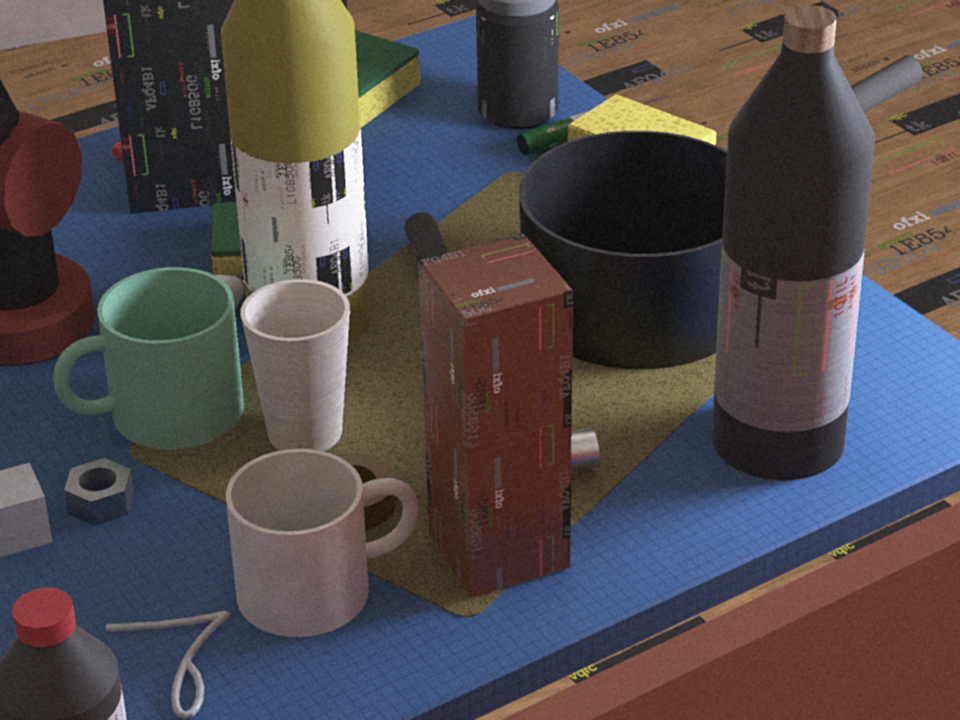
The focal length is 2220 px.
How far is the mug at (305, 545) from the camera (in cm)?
132.5
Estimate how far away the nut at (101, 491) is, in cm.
139.2
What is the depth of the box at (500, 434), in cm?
139.6
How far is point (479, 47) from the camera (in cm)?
179.2
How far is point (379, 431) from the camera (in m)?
1.49
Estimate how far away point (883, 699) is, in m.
1.01
